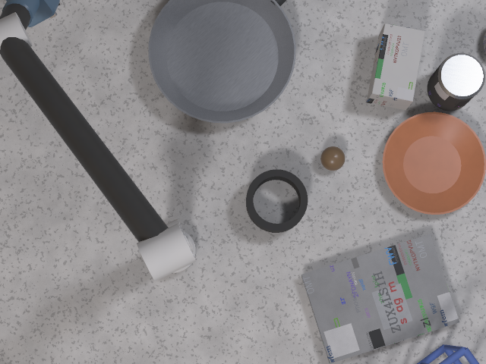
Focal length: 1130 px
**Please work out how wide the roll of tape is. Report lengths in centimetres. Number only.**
10

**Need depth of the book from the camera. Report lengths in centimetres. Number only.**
181

